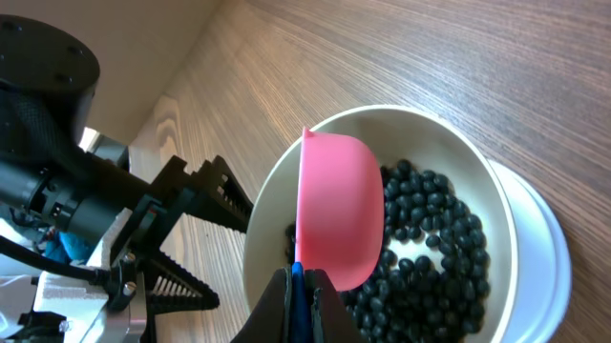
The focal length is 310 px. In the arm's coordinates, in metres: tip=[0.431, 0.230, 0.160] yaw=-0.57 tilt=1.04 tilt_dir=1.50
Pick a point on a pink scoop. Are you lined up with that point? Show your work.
Pink scoop: at (339, 210)
Spot straight below the gripper: (430, 298)
Gap right in the picture ≈ 0.001 m
Gap up in the picture ≈ 0.029 m
Picture right, in the arm's axes = (cos(yaw), sin(yaw)) = (cos(-0.57), sin(-0.57)) = (0.842, -0.540)
Picture up, in the arm's axes = (-sin(yaw), cos(yaw)) = (0.540, 0.842)
Move = gap right * picture right + gap up * picture up = 0.001 * (0.842, -0.540) + 0.029 * (0.540, 0.842) = (0.017, 0.024) m
Goal = tip + move = (0.431, 0.230) + (0.017, 0.024) = (0.448, 0.254) m
Distance to move = sqrt(0.017^2 + 0.024^2) = 0.029 m
Lined up (within 0.02 m)? 0.029 >= 0.02, so no
